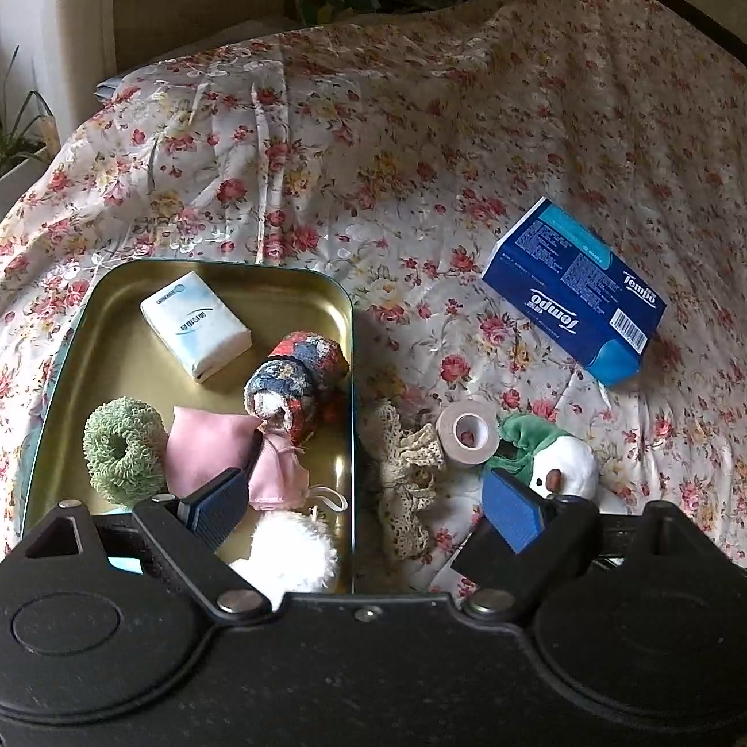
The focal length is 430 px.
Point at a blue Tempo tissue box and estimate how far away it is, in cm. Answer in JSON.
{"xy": [547, 265], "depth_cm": 31.9}
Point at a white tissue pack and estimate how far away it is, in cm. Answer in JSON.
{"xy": [193, 322], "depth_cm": 27.9}
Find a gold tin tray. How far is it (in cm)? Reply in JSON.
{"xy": [116, 356], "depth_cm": 28.4}
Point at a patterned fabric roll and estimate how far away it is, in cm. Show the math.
Pixel: (285, 392)
Edges: (262, 363), (324, 400)
Span in the image = sqrt((324 - 262)^2 + (400 - 363)^2) = 72 px
Real span: about 4.4 cm
Depth = focal length * real span / span in the image = 430 * 4.4 / 72 = 26.3 cm
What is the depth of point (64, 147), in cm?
30.4
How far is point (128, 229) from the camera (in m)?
0.331
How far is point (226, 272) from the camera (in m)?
0.310
